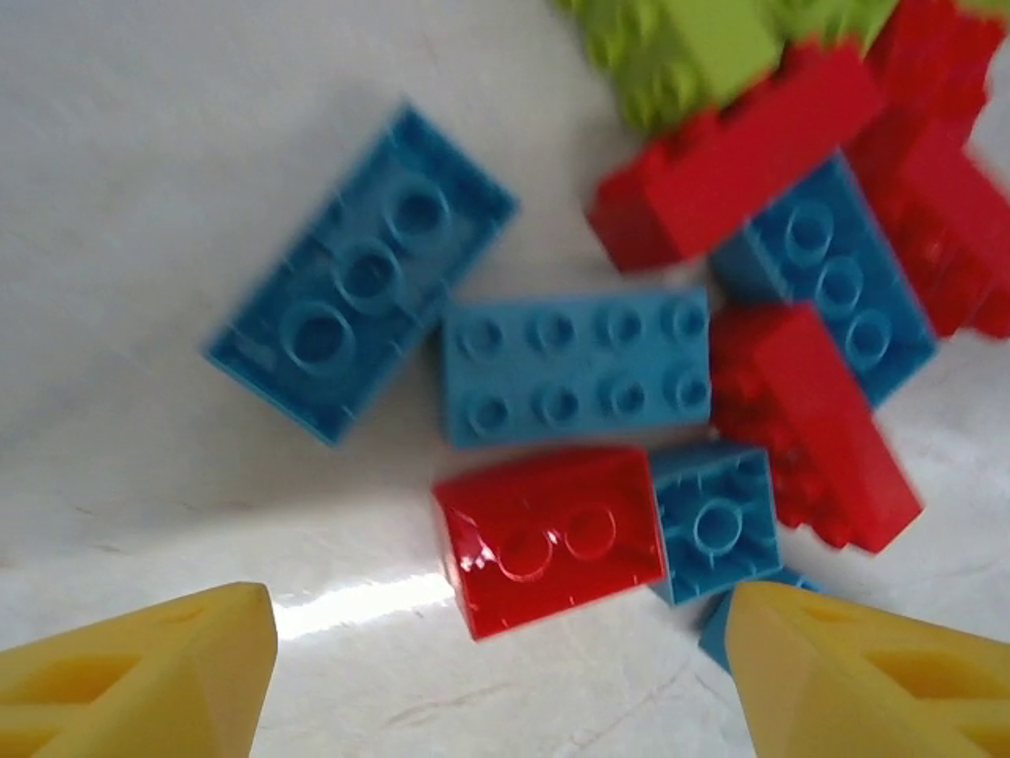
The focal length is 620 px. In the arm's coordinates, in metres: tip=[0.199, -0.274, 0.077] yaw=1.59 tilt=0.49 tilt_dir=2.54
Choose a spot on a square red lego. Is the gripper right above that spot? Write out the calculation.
Square red lego: at (553, 529)
Where the gripper would land: (444, 538)
Error right in the picture: about 0.025 m
Error up in the picture: about 0.000 m
Picture right, in the arm's axes = (cos(yaw), sin(yaw)) = (cos(1.59), sin(1.59)) = (-0.019, 1.000)
Picture up, in the arm's axes = (-sin(yaw), cos(yaw)) = (-1.000, -0.019)
Move = error right * picture right + error up * picture up = 0.025 * (-0.019, 1.000) + 0.000 * (-1.000, -0.019) = (0.000, 0.025) m
Goal = tip + move = (0.199, -0.274) + (0.000, 0.025) = (0.199, -0.249) m
Length of the move = sqrt(0.000^2 + 0.025^2) = 0.025 m
Lined up (within 0.02 m)? 0.025 >= 0.02, so no
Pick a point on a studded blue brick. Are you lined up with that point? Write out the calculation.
Studded blue brick: at (714, 485)
Where the gripper would land: (444, 538)
Error right in the picture: about 0.068 m
Error up in the picture: about 0.006 m
Picture right, in the arm's axes = (cos(yaw), sin(yaw)) = (cos(1.59), sin(1.59)) = (-0.019, 1.000)
Picture up, in the arm's axes = (-sin(yaw), cos(yaw)) = (-1.000, -0.019)
Move = error right * picture right + error up * picture up = 0.068 * (-0.019, 1.000) + 0.006 * (-1.000, -0.019) = (-0.007, 0.068) m
Goal = tip + move = (0.199, -0.274) + (-0.007, 0.068) = (0.192, -0.206) m
Length of the move = sqrt((-0.007)^2 + 0.068^2) = 0.068 m
Lined up (within 0.02 m)? 0.068 >= 0.02, so no
